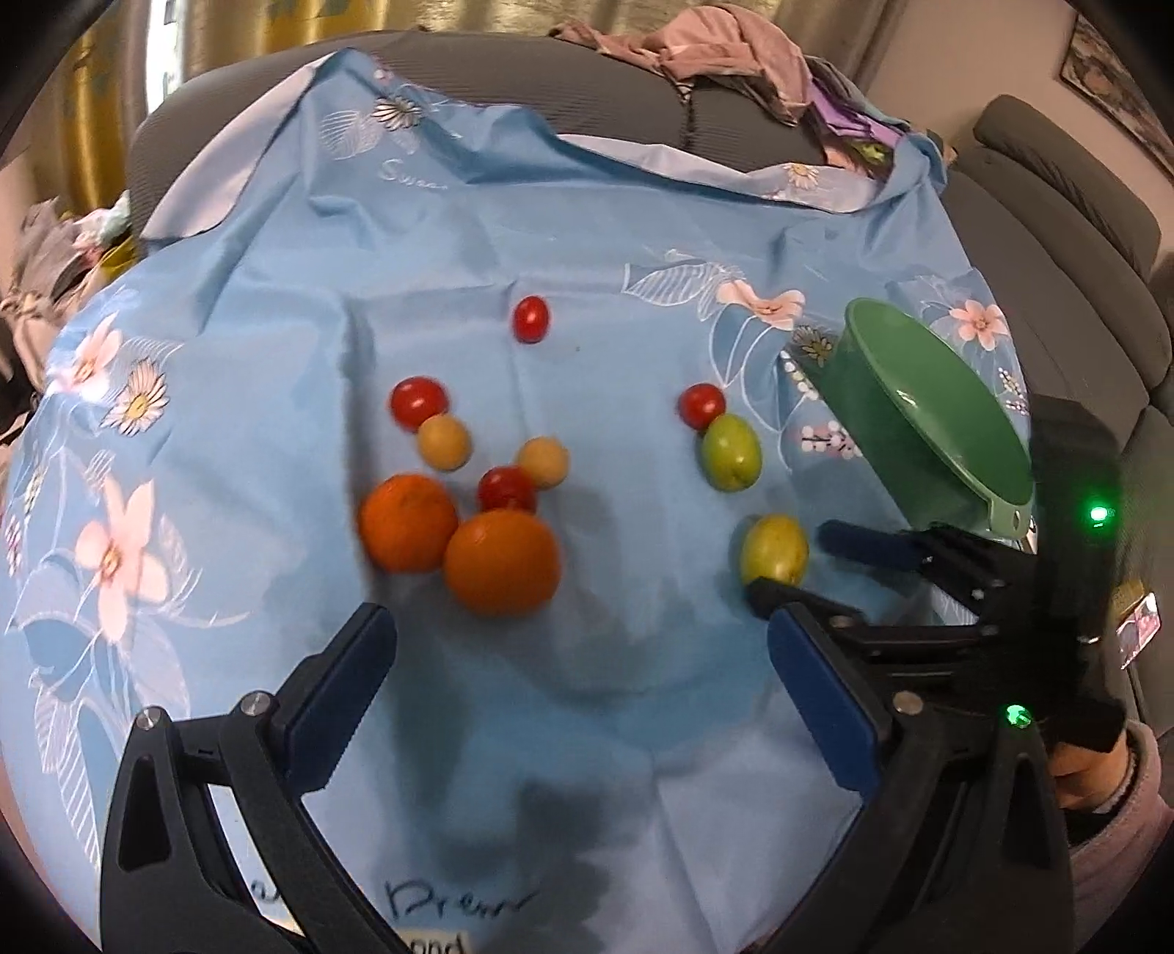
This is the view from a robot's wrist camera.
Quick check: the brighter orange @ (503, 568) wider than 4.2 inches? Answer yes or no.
no

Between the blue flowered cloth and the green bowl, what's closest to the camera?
the blue flowered cloth

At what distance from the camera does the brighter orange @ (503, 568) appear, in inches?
6.1 inches

